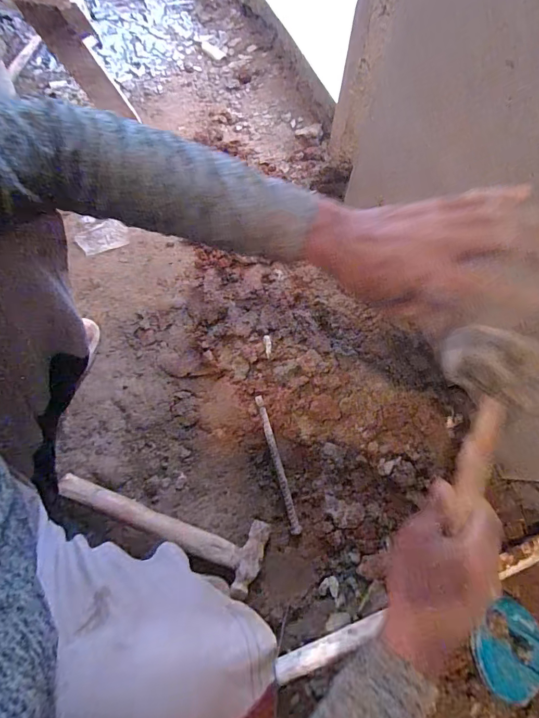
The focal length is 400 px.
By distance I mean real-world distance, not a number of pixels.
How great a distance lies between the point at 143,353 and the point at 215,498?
0.274 m

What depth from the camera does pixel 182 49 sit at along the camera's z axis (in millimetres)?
954

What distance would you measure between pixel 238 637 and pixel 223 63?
1.161 metres

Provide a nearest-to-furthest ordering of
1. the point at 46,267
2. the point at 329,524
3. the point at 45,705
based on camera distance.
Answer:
the point at 45,705, the point at 46,267, the point at 329,524

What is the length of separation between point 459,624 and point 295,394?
40.5 cm

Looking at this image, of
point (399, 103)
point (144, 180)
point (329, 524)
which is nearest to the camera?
point (144, 180)

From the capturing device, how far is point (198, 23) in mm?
985

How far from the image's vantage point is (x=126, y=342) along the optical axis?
75.1 cm

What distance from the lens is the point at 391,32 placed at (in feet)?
1.536

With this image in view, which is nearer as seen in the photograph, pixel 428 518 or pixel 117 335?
pixel 428 518

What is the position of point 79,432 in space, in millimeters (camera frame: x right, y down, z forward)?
(-305, 110, 720)

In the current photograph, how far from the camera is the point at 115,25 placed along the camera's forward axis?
977 millimetres

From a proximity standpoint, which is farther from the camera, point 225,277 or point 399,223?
point 225,277

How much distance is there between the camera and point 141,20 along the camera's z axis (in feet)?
3.241

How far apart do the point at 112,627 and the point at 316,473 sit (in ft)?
1.414

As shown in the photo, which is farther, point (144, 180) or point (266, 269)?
point (266, 269)

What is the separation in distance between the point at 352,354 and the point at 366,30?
50.2 centimetres

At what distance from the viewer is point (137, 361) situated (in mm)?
741

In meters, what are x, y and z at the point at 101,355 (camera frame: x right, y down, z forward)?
(-0.288, -0.015, 0.745)

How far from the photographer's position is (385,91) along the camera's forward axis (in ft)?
1.825

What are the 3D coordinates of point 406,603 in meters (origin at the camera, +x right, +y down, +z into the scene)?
(0.114, 0.193, 0.356)

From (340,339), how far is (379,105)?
1.305 feet

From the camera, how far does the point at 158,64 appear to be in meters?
0.947
